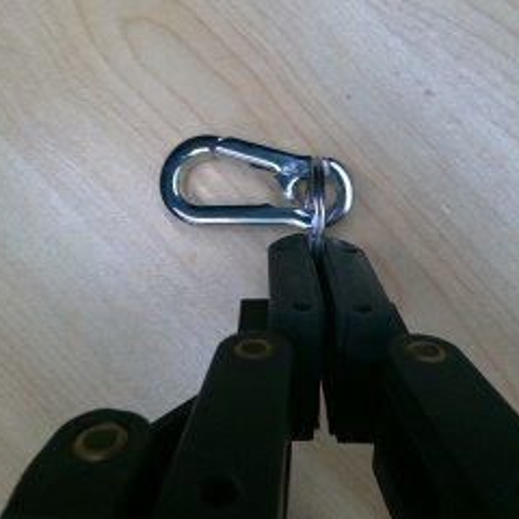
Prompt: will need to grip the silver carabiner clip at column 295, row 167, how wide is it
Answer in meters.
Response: Approximately 0.020 m.

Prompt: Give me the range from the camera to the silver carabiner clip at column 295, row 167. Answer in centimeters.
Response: Estimated at 11.7 cm.

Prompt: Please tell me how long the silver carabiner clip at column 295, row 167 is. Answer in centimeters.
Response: Somewhere around 4.9 cm.

